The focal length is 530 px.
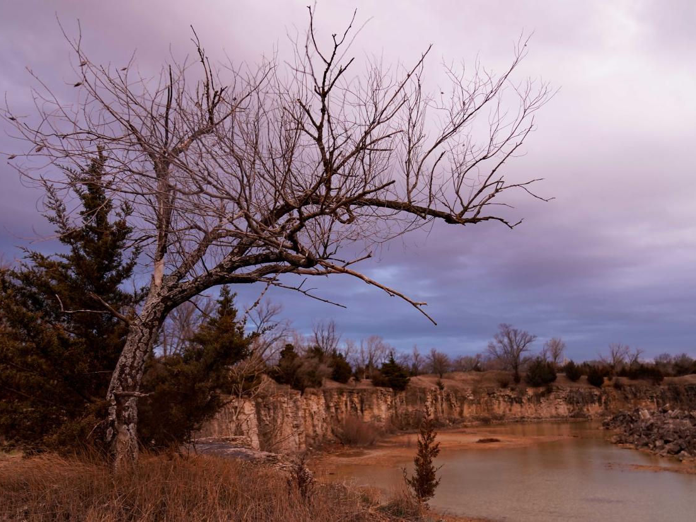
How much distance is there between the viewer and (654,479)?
16823 millimetres

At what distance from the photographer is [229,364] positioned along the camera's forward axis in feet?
28.5

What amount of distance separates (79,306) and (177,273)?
2.52m

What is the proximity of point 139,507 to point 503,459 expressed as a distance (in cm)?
1961

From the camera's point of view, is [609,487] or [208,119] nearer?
[208,119]

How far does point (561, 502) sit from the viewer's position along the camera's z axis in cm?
1348

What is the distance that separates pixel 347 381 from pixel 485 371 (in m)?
24.6

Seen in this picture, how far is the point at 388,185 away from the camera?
4.90 meters

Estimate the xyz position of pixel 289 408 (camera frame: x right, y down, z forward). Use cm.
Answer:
(-255, 645, 2303)

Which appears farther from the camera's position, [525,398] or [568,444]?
[525,398]

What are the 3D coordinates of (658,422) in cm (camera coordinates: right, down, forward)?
(1578, 822, 2698)

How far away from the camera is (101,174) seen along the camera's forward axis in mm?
4703

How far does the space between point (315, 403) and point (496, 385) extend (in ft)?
84.9

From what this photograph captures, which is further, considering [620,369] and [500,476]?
[620,369]

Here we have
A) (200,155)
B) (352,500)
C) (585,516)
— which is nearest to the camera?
(200,155)

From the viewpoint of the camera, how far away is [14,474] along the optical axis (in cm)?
526

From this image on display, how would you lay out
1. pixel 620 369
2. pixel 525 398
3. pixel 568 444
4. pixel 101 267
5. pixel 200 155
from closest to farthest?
pixel 200 155
pixel 101 267
pixel 568 444
pixel 525 398
pixel 620 369

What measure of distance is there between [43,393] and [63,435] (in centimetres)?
107

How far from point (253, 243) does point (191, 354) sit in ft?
15.4

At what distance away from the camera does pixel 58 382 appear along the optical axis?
268 inches

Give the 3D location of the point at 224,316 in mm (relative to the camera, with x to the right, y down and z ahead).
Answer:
(-2362, 1049, 10046)

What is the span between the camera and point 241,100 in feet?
15.8

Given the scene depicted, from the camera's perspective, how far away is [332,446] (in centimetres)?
2647
